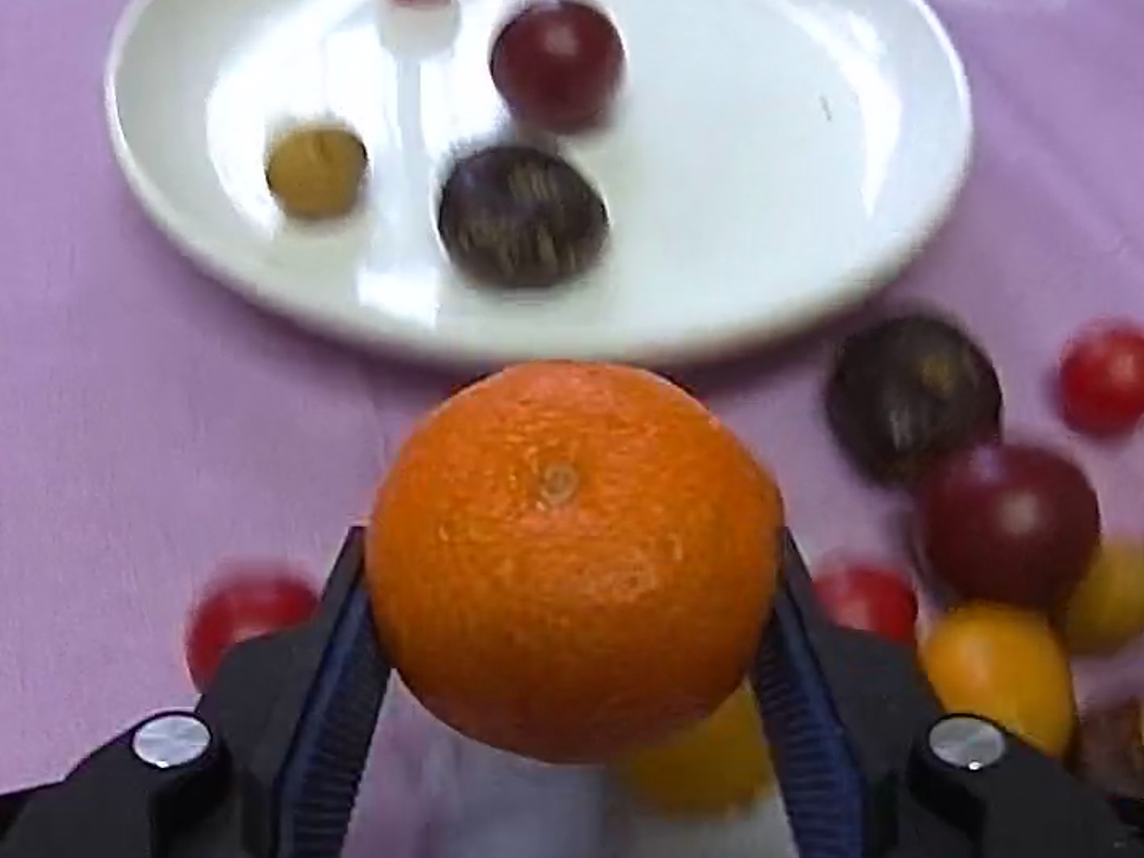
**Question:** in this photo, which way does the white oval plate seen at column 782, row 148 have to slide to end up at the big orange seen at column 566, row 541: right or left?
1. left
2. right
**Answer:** 1

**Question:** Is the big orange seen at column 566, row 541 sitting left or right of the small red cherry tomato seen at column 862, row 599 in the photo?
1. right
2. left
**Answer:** 2

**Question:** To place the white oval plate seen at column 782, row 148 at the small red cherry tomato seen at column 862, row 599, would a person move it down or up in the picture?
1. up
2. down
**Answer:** 2

